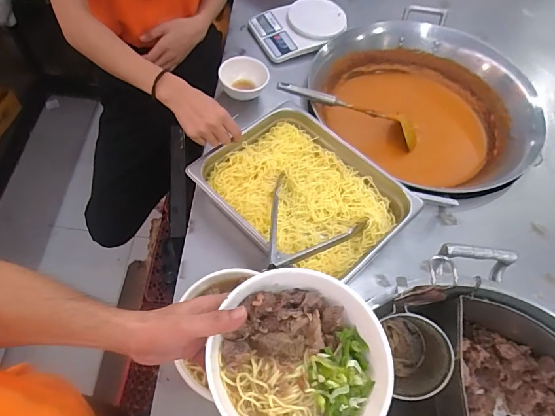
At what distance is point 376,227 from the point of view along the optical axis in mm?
666

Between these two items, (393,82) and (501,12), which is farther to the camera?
(501,12)

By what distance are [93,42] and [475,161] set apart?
2.726 feet

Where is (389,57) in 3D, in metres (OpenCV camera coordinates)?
(0.280, -0.381, 1.037)

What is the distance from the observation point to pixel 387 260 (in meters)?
0.676

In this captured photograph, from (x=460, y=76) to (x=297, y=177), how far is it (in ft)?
1.868

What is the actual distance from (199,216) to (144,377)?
0.908 metres

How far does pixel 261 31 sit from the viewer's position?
957 mm

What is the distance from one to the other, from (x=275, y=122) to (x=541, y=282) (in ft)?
1.779

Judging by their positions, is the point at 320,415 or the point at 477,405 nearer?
the point at 320,415

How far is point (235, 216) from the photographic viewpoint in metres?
0.611

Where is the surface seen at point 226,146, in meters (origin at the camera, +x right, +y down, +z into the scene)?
(-0.095, -0.109, 0.684)

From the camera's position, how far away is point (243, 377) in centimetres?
36.7

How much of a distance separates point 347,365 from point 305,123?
494mm

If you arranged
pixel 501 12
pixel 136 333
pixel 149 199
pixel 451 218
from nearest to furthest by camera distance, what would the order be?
pixel 136 333 < pixel 451 218 < pixel 149 199 < pixel 501 12

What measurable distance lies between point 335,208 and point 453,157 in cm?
40.6

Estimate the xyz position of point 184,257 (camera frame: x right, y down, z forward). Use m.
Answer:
(-0.156, 0.083, 0.614)

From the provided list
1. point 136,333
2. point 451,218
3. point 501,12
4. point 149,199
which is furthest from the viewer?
point 501,12

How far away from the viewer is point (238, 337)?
0.380m

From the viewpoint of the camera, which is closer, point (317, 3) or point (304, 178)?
point (304, 178)

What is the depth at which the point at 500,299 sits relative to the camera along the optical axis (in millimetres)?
591

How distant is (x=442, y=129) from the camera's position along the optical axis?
0.968 meters

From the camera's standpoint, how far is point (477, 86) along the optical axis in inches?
39.12
